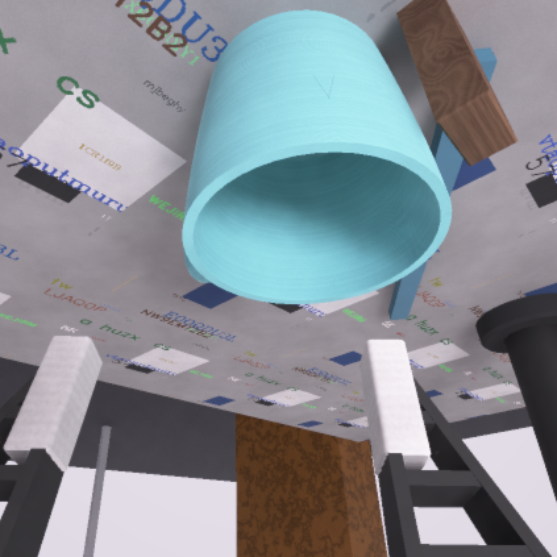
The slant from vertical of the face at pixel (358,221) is 5°.
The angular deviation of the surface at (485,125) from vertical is 90°.
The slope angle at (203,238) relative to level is 87°.
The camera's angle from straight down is 59°.
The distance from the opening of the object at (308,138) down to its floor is 8 cm.
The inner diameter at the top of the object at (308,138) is 9 cm.
